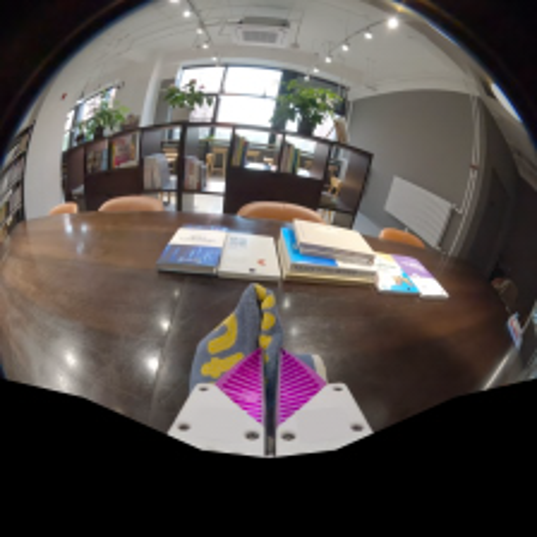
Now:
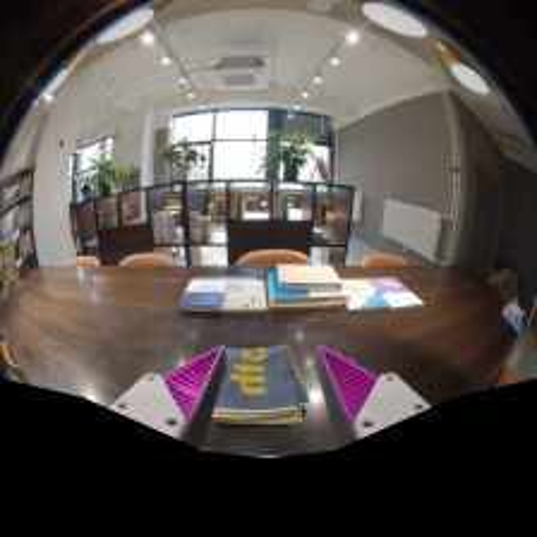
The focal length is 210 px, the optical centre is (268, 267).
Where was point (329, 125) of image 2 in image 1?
[345, 95]
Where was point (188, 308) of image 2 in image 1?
[171, 266]
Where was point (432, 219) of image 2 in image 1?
[442, 207]
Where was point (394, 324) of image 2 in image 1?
[425, 316]
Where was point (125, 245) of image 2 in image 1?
[112, 192]
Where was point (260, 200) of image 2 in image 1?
[262, 156]
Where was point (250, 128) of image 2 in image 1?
[261, 85]
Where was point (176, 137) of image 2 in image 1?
[182, 87]
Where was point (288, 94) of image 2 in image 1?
[308, 58]
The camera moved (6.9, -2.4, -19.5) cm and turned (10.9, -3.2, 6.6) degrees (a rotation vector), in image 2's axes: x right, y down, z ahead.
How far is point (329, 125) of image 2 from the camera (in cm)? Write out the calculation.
Same point in image 1: (345, 95)
Lens distortion: too large to triangulate
Depth by eye ≈ 504.4 cm
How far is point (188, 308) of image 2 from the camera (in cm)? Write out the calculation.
Same point in image 1: (171, 266)
Lens distortion: too large to triangulate
Depth by eye ≈ 65.8 cm
